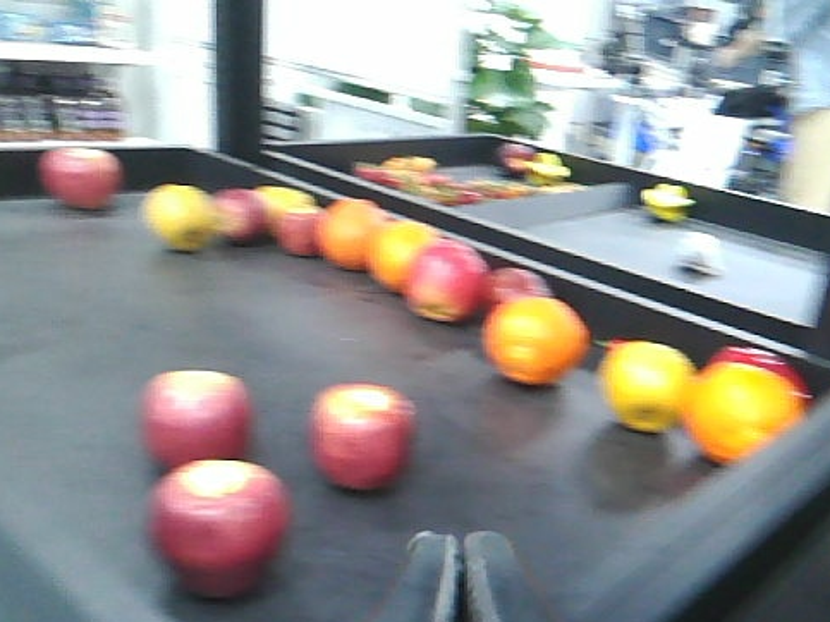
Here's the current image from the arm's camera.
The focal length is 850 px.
depth at the dark red apple at (451, 275): 0.989 meters
width of the dark red apple at (451, 275) in scene: 0.096 meters
